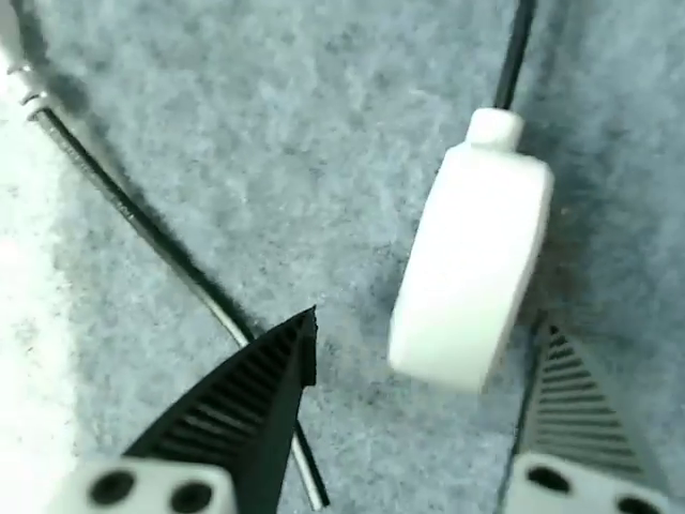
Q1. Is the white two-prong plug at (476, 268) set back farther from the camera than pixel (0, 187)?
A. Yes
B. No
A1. B. No

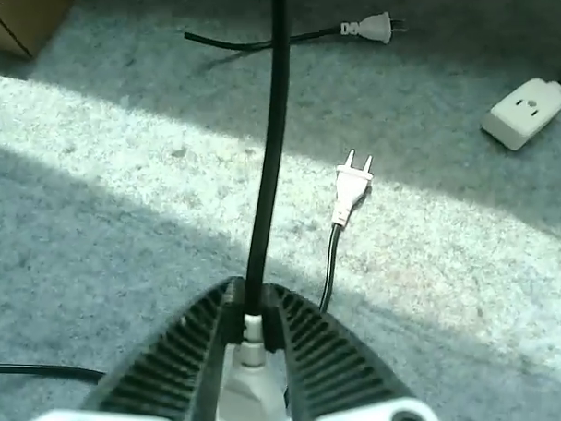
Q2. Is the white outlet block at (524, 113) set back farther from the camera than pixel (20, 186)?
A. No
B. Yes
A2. A. No

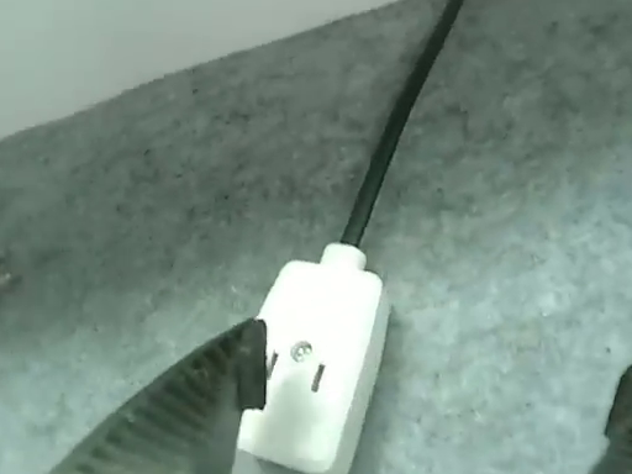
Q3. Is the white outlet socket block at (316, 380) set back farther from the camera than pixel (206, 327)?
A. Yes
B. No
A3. B. No

